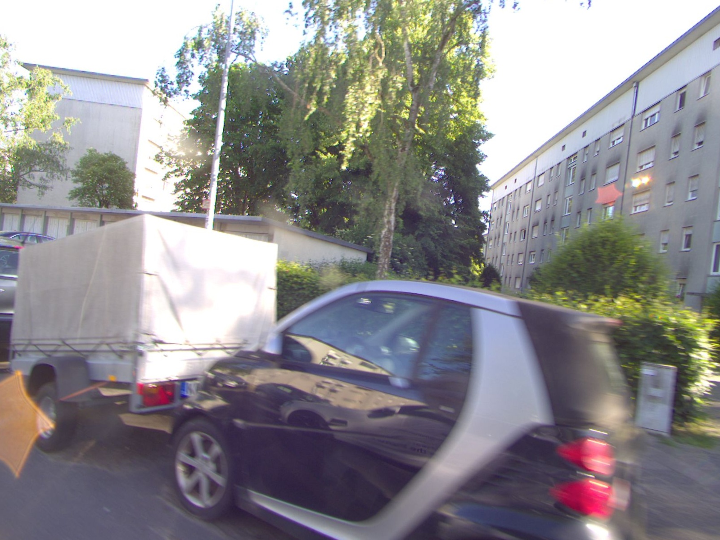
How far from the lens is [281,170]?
29.5m

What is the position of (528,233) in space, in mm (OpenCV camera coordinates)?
(18605, -3909, 48212)

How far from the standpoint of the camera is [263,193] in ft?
112

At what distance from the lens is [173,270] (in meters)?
3.28

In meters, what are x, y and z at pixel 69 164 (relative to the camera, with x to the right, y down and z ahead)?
(-27.16, -9.53, 43.39)

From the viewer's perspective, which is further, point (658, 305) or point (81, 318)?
point (658, 305)

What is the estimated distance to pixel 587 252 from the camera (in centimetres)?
666

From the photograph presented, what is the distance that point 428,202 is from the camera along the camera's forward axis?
83.2ft

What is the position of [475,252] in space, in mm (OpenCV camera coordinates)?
(8273, -1213, 31375)

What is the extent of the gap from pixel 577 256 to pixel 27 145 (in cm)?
4244

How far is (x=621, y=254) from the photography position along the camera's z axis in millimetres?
6296

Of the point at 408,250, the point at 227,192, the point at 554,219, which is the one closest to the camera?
the point at 408,250

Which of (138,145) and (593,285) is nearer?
(593,285)

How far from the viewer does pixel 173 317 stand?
3.21 m

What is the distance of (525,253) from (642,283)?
146 ft

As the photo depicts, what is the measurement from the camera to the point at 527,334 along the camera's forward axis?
1.80 metres

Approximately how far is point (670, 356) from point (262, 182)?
86.3 ft

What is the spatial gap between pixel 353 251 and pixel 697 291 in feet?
57.7

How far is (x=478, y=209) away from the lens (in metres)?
31.8

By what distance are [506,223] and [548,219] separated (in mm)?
15704

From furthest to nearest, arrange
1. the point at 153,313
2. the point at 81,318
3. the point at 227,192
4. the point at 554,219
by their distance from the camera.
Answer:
the point at 554,219
the point at 227,192
the point at 81,318
the point at 153,313

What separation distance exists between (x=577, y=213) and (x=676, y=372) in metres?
35.3

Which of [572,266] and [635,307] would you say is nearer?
[635,307]
